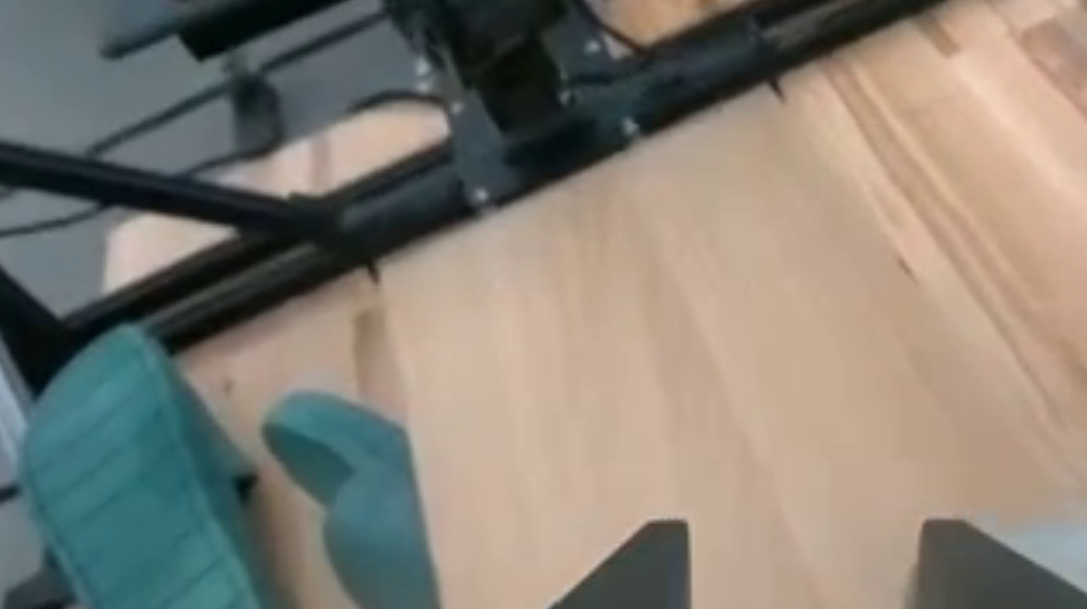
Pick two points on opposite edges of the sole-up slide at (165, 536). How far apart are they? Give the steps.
Real span ≈ 9.5 cm
Edge pixels: (71, 584), (240, 499)
Span in pixels = √((240 − 71)² + (584 − 499)²) = 189 px
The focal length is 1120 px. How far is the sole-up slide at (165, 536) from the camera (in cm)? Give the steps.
Depth = focal length × real span ÷ span in pixels = 1120 × 9.5 ÷ 189 = 56.3 cm
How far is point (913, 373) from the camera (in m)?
0.38
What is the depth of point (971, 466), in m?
0.35
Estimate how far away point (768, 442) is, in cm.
38.0
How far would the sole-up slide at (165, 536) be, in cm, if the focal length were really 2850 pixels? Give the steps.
Depth = focal length × real span ÷ span in pixels = 2850 × 9.5 ÷ 189 = 143.3 cm
